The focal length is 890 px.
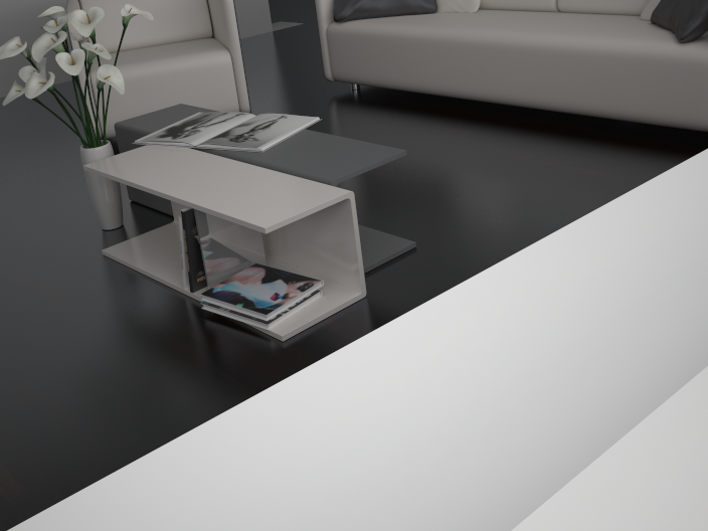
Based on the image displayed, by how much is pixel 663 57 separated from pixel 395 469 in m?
3.13

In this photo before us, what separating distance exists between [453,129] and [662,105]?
35.9 inches

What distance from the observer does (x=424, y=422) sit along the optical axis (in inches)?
16.9

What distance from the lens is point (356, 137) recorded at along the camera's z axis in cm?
388

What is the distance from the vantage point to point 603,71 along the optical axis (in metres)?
3.40

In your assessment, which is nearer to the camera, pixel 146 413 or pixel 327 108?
pixel 146 413

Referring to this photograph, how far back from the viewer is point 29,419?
212 centimetres

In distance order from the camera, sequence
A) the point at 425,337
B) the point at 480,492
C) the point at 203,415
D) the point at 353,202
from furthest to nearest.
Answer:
1. the point at 353,202
2. the point at 203,415
3. the point at 425,337
4. the point at 480,492

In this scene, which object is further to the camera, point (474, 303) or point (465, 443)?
point (474, 303)

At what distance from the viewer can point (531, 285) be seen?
1.77 ft

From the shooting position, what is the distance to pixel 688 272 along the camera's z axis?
0.53 meters

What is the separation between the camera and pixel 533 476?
0.39 metres

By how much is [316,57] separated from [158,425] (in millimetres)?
3939

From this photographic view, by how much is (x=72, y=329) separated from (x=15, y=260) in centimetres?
65

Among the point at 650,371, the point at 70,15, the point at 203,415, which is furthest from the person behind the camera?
the point at 70,15

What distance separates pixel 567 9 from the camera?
13.3 ft

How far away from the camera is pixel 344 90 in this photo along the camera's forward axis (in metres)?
4.71

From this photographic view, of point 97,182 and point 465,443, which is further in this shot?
point 97,182

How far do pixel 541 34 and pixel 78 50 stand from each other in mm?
1898

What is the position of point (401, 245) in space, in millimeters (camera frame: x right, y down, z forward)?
(146, -61, 2718)

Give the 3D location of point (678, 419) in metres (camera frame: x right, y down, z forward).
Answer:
(0.11, 0.05, 0.31)

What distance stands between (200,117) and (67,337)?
106 cm

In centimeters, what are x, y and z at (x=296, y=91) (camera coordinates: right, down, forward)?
(-32, -96, 481)
